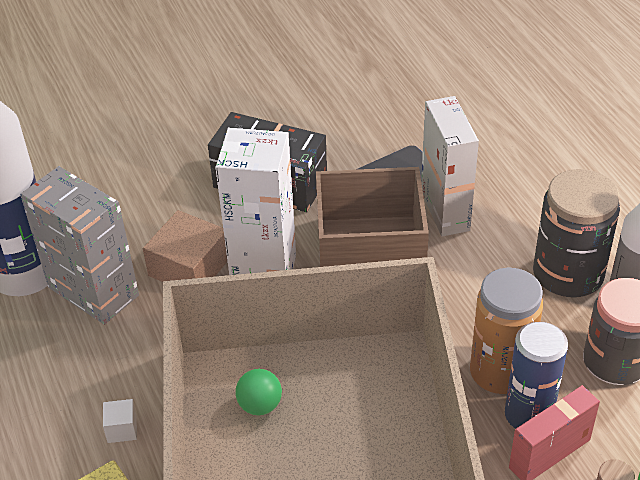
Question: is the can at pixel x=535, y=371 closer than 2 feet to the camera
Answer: no

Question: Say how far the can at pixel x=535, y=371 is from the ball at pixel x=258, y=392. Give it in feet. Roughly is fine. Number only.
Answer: 1

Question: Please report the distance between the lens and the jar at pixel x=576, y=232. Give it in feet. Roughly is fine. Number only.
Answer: 4

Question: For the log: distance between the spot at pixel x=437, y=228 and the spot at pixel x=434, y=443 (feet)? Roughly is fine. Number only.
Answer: 1

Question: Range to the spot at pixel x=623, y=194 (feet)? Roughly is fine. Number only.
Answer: 5

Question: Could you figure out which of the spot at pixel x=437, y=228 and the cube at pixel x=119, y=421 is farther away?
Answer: spot at pixel x=437, y=228

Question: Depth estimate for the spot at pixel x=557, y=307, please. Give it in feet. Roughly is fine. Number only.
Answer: 4

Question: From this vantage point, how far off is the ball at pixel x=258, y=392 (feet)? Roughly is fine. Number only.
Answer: 4

